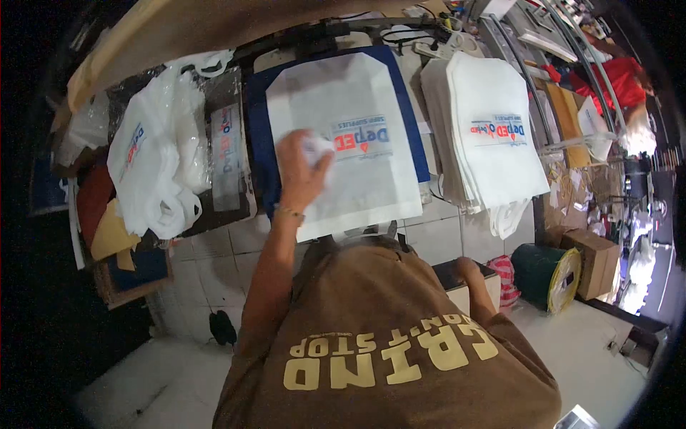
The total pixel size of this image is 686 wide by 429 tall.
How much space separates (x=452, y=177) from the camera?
1.784ft

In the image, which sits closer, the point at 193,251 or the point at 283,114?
the point at 283,114

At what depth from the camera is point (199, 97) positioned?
1.669 ft

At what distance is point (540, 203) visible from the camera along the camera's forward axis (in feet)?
4.29

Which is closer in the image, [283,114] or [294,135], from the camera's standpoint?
[294,135]

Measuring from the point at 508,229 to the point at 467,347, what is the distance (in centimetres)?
52.2

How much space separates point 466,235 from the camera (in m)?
1.37

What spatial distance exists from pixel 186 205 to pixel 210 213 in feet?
0.28

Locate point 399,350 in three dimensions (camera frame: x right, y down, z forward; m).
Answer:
(0.049, 0.150, 0.209)

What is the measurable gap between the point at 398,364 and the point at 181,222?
571 millimetres

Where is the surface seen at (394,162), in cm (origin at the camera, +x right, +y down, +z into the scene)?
(8.6, -11.4, 46.3)

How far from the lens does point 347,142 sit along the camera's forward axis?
0.46 metres

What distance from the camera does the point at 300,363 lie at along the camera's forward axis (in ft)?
0.66

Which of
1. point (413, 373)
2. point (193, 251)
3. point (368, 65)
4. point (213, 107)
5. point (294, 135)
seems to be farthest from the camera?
point (193, 251)

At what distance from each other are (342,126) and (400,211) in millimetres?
223

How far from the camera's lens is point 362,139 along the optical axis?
0.46 meters

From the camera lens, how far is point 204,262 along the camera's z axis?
1267 mm

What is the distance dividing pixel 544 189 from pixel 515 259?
3.373ft

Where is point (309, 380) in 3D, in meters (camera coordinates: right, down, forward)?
(-0.047, 0.172, 0.178)

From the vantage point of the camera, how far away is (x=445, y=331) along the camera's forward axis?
0.22 metres

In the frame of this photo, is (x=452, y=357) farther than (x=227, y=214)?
No

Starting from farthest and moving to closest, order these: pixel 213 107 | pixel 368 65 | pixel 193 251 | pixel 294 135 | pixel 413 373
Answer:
pixel 193 251, pixel 213 107, pixel 368 65, pixel 294 135, pixel 413 373

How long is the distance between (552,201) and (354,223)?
1.97m
